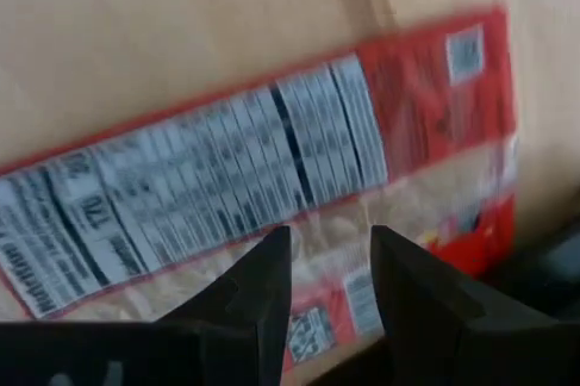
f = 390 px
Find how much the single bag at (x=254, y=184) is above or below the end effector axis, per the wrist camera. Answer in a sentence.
Move 0.011 m up.
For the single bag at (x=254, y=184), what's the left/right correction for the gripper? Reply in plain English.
0.025 m to the left to line up with the single bag at (x=254, y=184).
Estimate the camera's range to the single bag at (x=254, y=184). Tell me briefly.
About 0.119 m from the camera.
